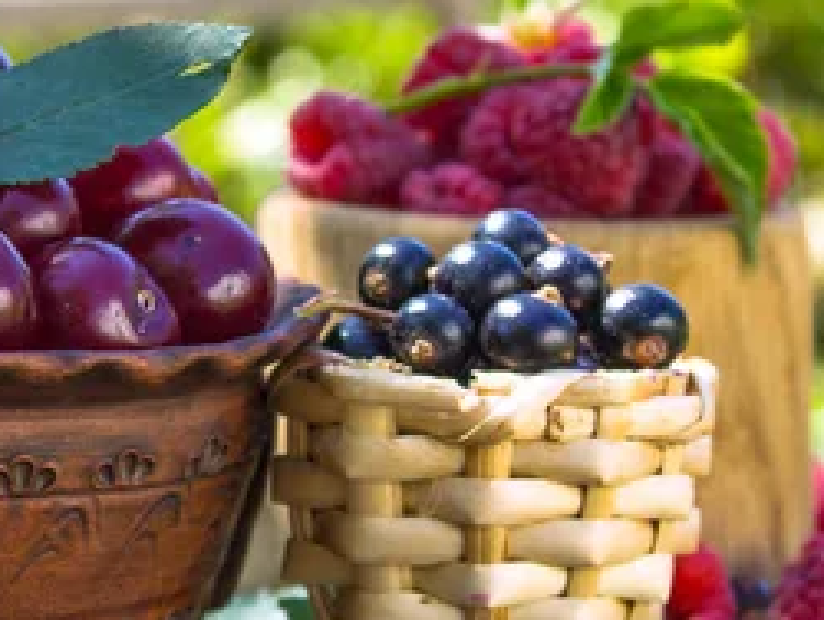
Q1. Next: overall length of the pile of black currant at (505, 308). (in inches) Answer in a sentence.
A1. The real-world length of the pile of black currant at (505, 308) comes to approximately 1.7 in.

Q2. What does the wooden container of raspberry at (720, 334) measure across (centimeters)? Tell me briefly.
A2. The wooden container of raspberry at (720, 334) measures 8.3 cm across.

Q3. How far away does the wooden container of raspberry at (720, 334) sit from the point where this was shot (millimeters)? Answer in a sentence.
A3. Along the camera's viewing axis, the wooden container of raspberry at (720, 334) is 595 mm out.

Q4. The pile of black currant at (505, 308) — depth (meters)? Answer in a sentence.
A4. From the lens, the pile of black currant at (505, 308) is about 0.507 m away.

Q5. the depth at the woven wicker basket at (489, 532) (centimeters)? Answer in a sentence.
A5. Along the camera's viewing axis, the woven wicker basket at (489, 532) is 50.3 cm out.

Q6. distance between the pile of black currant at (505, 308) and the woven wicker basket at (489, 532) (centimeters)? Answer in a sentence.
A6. The distance from the pile of black currant at (505, 308) to the woven wicker basket at (489, 532) is 2.9 cm.

